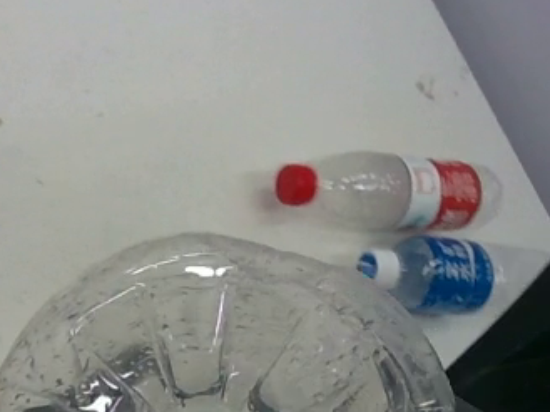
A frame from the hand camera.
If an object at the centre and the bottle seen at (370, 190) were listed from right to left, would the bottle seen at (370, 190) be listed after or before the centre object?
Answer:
before
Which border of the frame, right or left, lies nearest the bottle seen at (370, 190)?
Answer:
right
